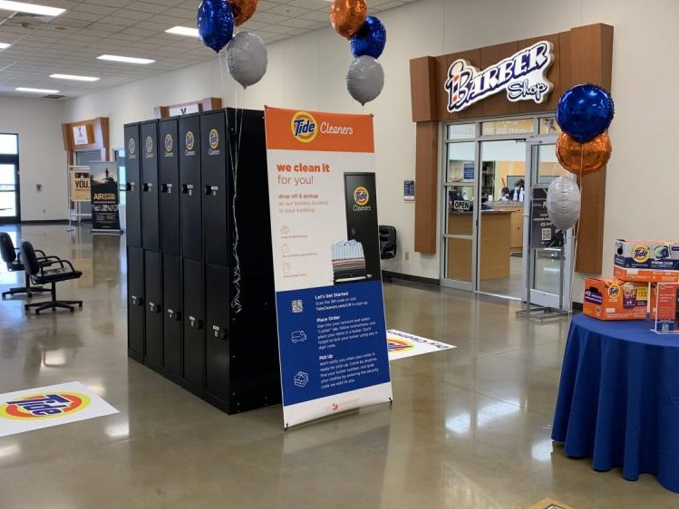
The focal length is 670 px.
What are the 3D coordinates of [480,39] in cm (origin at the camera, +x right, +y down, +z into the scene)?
(189, -289, 894)

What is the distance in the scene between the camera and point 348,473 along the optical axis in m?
3.52

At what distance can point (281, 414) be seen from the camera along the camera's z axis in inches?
174

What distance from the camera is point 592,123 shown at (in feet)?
14.3

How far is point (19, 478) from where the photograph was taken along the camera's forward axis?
3428 mm

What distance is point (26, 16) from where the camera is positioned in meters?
10.7

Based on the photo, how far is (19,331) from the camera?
6.77 metres

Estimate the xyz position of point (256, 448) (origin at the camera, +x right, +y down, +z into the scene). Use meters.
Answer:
(-0.48, 1.12, 3.83)

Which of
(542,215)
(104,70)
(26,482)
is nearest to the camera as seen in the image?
(26,482)

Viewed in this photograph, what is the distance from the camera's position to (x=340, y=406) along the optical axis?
433 cm

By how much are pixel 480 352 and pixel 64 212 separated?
1987 centimetres

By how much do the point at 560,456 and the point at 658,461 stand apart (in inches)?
20.7

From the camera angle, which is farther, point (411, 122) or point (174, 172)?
point (411, 122)

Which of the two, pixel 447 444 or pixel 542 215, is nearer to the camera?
pixel 447 444

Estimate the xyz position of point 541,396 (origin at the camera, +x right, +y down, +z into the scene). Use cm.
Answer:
(147, 103, 482)

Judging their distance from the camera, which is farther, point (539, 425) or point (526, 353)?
point (526, 353)

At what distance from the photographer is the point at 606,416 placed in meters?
3.44

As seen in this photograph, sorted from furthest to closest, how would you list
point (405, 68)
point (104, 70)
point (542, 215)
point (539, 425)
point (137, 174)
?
point (104, 70), point (405, 68), point (542, 215), point (137, 174), point (539, 425)

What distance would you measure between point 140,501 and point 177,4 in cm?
851

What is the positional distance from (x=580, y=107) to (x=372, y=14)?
6.83 metres

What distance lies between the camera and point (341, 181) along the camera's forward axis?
14.4 feet

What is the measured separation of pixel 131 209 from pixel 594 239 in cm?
516

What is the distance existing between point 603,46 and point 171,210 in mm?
5235
